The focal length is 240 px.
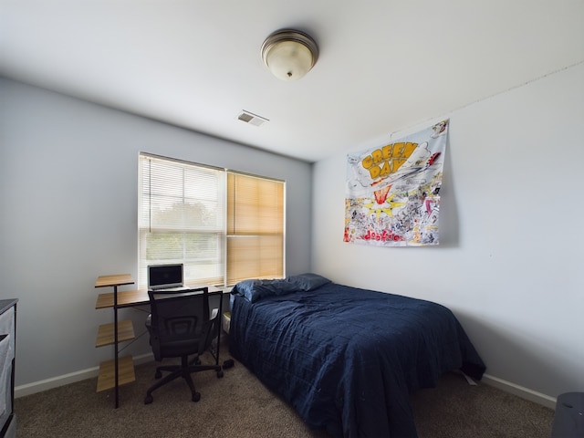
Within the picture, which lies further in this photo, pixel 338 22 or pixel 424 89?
pixel 424 89

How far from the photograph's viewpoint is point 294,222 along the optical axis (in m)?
3.78

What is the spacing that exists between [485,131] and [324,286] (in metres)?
2.39

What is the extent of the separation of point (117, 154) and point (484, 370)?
13.1 feet

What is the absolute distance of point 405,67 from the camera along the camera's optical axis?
1770 mm

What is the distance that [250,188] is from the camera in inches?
131

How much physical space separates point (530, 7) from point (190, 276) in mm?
3487

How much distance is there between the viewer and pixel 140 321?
2.42m

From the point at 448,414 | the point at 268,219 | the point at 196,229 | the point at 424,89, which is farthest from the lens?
the point at 268,219

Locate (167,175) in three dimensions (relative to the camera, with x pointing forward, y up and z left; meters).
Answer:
(2.67, 0.49, 1.41)

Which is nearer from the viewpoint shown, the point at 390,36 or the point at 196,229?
the point at 390,36

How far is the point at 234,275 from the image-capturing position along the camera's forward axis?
3121mm

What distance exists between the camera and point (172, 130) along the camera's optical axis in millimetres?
2691

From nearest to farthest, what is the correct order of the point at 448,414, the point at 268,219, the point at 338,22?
the point at 338,22
the point at 448,414
the point at 268,219

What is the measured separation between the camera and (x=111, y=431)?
5.13ft

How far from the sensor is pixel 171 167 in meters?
2.70

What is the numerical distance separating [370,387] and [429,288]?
1.56 m

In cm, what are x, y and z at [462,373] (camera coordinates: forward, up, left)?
(220, -145, -159)

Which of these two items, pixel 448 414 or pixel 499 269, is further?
pixel 499 269

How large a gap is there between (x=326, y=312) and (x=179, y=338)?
1.25m

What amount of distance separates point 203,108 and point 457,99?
2415 mm

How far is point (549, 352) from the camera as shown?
5.97 feet

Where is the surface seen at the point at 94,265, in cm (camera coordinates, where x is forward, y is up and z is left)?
(220, -43, 185)
